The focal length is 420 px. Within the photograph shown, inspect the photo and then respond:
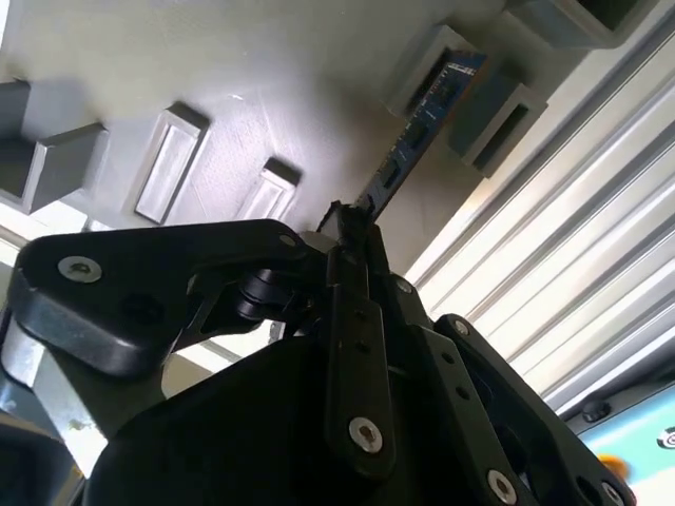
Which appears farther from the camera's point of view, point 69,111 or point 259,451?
point 69,111

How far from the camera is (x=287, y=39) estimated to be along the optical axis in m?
0.169

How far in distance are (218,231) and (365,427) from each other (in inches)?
2.36

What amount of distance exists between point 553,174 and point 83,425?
0.208 meters

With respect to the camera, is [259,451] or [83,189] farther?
[83,189]

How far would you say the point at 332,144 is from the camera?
0.188m

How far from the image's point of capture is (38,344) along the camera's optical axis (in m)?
0.066

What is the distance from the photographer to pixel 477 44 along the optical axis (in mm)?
168

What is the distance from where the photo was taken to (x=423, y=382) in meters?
0.084

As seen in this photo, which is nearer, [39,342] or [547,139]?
[39,342]

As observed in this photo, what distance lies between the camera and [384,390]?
0.243 ft

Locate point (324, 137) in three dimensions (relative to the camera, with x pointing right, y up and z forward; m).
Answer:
(-0.005, 0.051, 0.186)

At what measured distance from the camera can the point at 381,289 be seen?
121 millimetres

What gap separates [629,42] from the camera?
0.174 metres

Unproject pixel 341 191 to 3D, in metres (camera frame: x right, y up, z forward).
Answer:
(0.002, 0.029, 0.197)

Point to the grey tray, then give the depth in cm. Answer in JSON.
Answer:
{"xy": [265, 74], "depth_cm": 17.5}

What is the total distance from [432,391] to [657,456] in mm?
249

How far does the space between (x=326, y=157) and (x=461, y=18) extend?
7.8 cm
